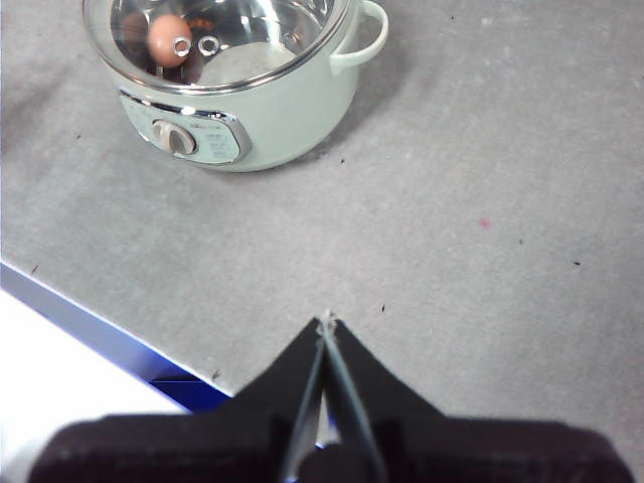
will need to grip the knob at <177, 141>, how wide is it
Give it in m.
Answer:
0.038
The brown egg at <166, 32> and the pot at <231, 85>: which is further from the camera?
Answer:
brown egg
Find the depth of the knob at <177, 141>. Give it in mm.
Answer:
401
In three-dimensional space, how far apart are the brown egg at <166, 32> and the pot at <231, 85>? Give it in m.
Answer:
0.146
